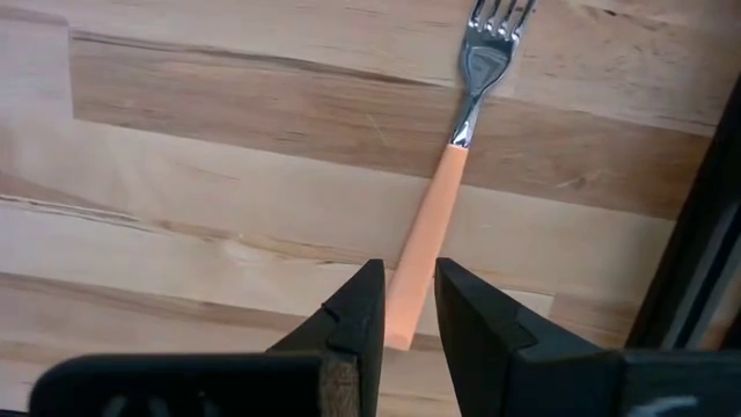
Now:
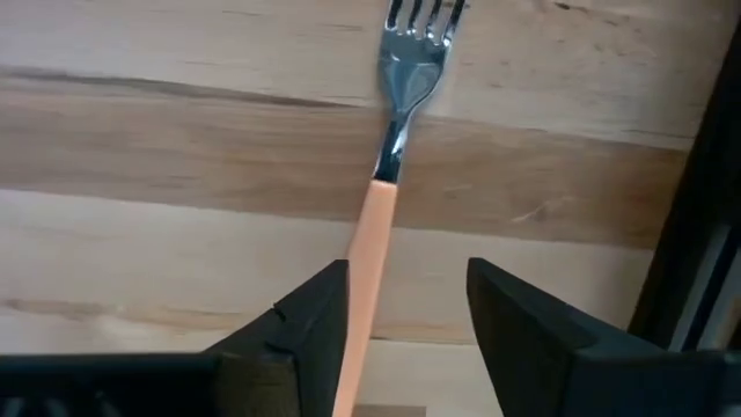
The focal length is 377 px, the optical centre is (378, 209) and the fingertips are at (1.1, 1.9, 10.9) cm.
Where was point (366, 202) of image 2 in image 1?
[442, 163]
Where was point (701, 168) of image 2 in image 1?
[715, 157]
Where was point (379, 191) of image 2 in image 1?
[451, 157]
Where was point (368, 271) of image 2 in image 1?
[438, 219]
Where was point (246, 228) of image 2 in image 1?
[343, 178]
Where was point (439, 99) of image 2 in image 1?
[505, 83]
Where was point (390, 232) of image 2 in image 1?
[458, 190]
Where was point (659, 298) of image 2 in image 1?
[676, 261]
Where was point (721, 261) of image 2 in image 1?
[729, 234]
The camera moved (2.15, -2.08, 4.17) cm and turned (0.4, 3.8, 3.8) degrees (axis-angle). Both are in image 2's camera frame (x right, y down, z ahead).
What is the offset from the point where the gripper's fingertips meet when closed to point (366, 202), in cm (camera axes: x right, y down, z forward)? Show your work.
Match in image 1: (442, 163)
Lens distortion: small
Without the rotation = (442, 163) rotated by (-0.4, -3.8, -3.8) degrees = (413, 163)
Shift in x = 413 - 366 = 47 px
Pixels from centre = 413 - 378 = 35 px
Depth = (focal length * move right - pixels from centre * move ahead) / shift = (377 * 2.15 - 35 * 4.17) / 47 = (810.55 - 145.95) / 47 = 664.6 / 47 = 14.1 cm
Right of the camera = (x - centre x) * depth / focal length = (366 - 378) * 14.1 / 377 = -0.4 cm
Down from the camera = (y - centre y) * depth / focal length = (202 - 209) * 14.1 / 377 = -0.3 cm
Offset = (right, down, depth) - fingertips = (-0.4, -0.3, 14.1) - (1.1, 1.9, 10.9) = (-1.5, -2.2, 3.2) cm
If I closed now, would that point be between the fingertips? no
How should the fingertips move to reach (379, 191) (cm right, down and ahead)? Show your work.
Match in image 1: (451, 157)
Lens distortion: small
Without the rotation = (451, 157) rotated by (-0.4, -3.8, -3.8) degrees = (422, 156)
Shift in x = 422 - 379 = 43 px
Pixels from centre = 422 - 378 = 44 px
Depth = (focal length * move right - pixels from centre * move ahead) / shift = (377 * 2.15 - 44 * 4.17) / 43 = (810.55 - 183.48) / 43 = 627.07 / 43 = 14.6 cm
Right of the camera = (x - centre x) * depth / focal length = (379 - 378) * 14.6 / 377 = 0.0 cm
Down from the camera = (y - centre y) * depth / focal length = (191 - 209) * 14.6 / 377 = -0.7 cm
Offset = (right, down, depth) - fingertips = (0.0, -0.7, 14.6) - (1.1, 1.9, 10.9) = (-1.1, -2.6, 3.7) cm
If I closed now, would that point be between the fingertips? no
